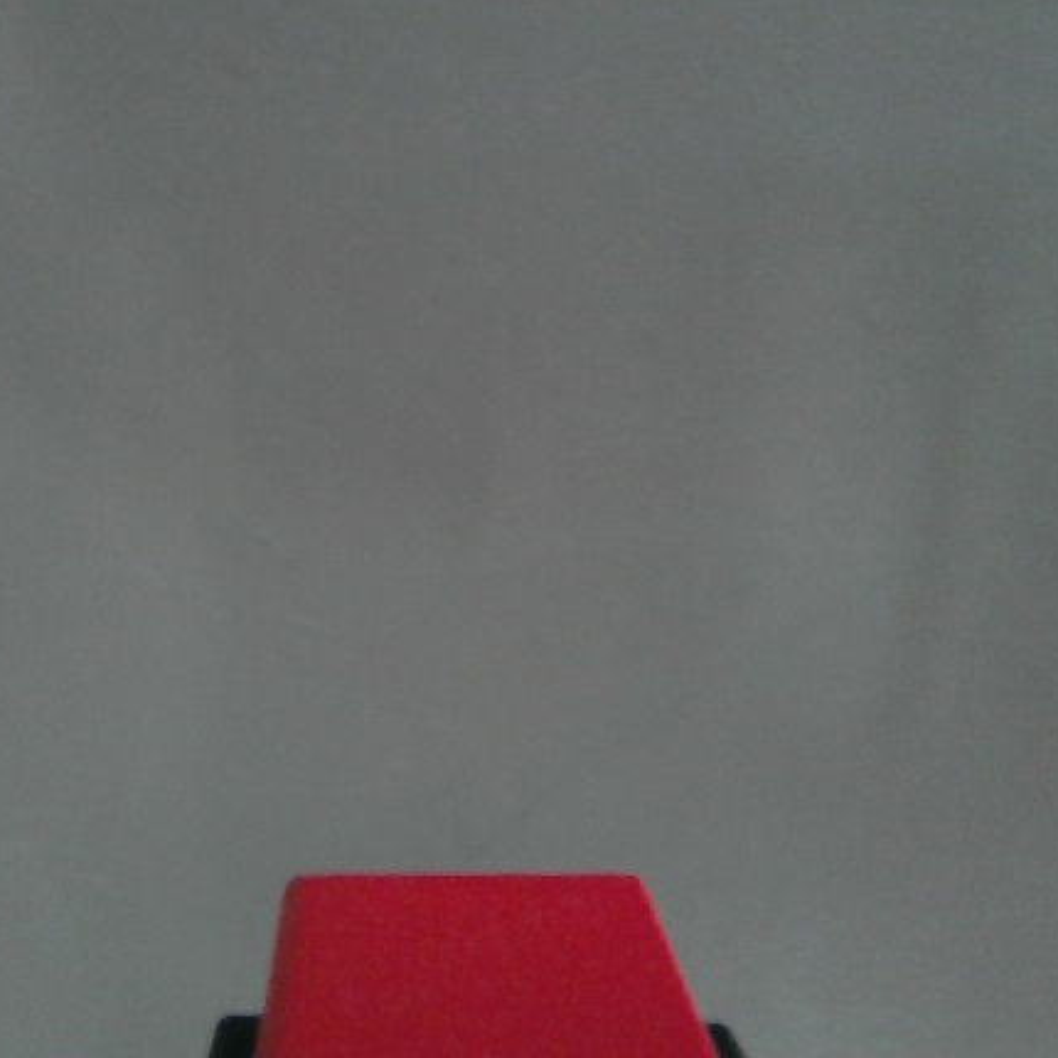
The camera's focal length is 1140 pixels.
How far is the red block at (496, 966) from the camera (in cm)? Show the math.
Physical size: about 4.6 cm
Edge pixels: (274, 966), (677, 966)
Size in pixels = 677 - 274 = 403 px
Depth = focal length * physical size / size in pixels = 1140 * 4.6 / 403 = 13.0 cm
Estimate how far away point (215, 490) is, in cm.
24.9
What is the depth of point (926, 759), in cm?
23.1
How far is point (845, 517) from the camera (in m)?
0.23
